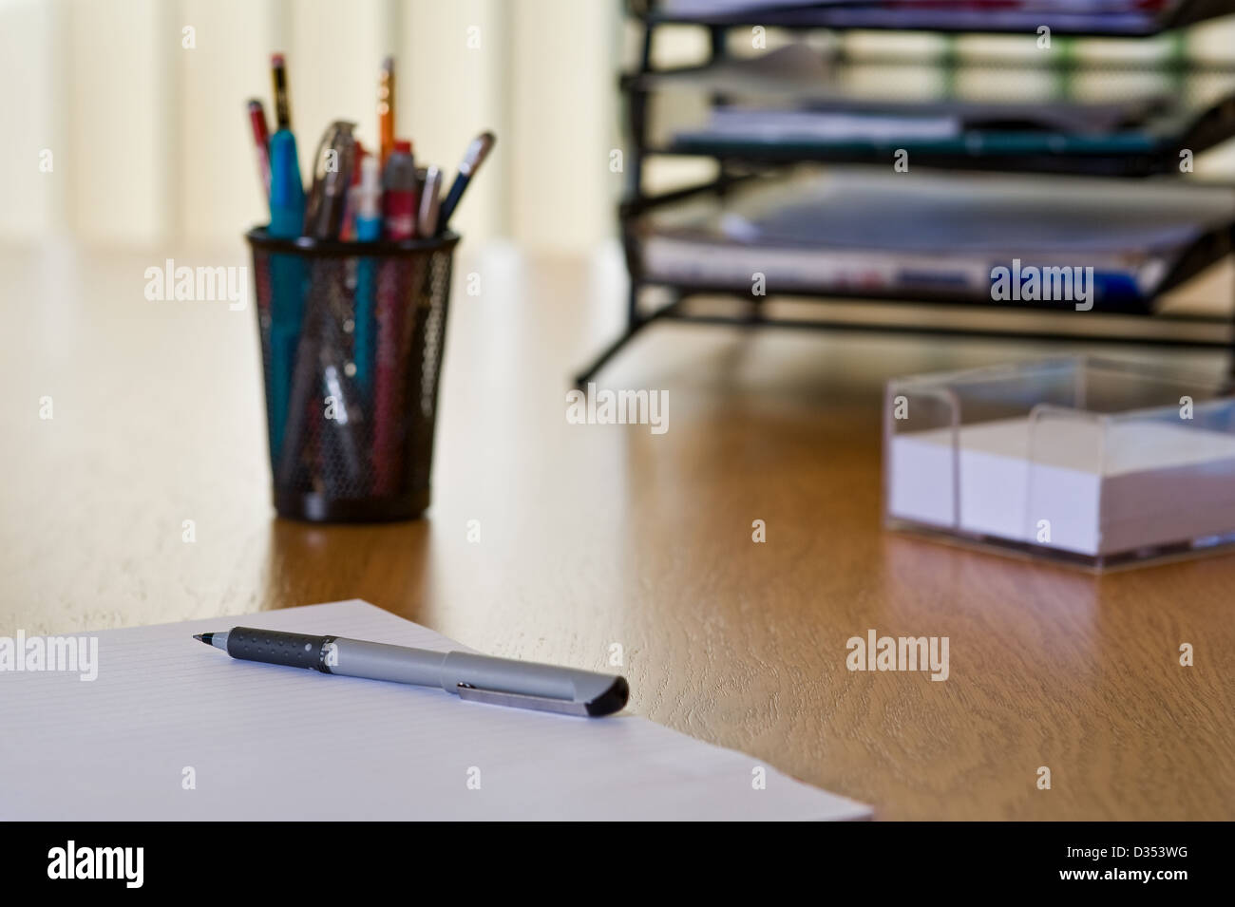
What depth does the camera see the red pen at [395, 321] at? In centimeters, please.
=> 100.6
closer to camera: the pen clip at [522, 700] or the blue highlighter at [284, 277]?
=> pen clip
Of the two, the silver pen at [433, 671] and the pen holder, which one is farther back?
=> pen holder
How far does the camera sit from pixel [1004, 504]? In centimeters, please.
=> 98.3
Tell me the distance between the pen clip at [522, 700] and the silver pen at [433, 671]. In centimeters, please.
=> 2.9
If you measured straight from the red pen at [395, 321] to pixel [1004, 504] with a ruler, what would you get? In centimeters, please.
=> 23.5
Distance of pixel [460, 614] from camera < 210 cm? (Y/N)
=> Y
